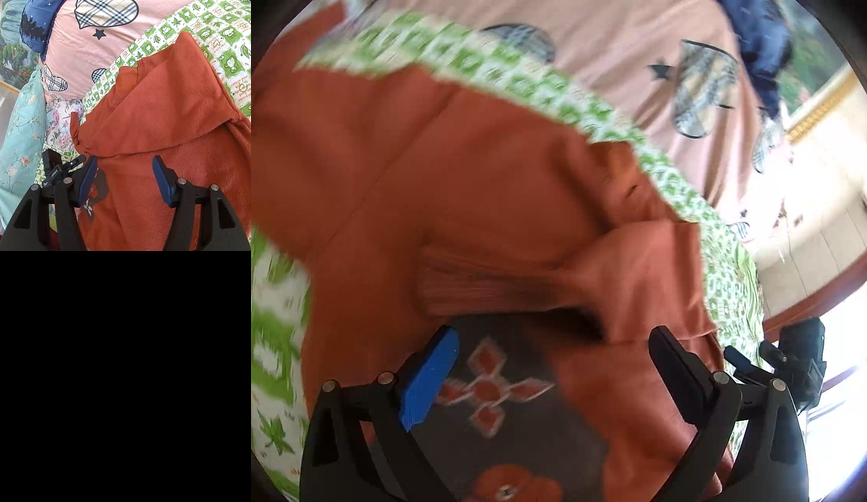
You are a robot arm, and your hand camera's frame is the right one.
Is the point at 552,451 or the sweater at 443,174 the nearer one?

The point at 552,451.

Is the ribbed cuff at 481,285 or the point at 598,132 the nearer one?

The ribbed cuff at 481,285.

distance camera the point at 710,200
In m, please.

0.510 m.

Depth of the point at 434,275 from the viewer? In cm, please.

11.8 cm.

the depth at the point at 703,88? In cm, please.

27.0 cm.

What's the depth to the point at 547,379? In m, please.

0.130 m.

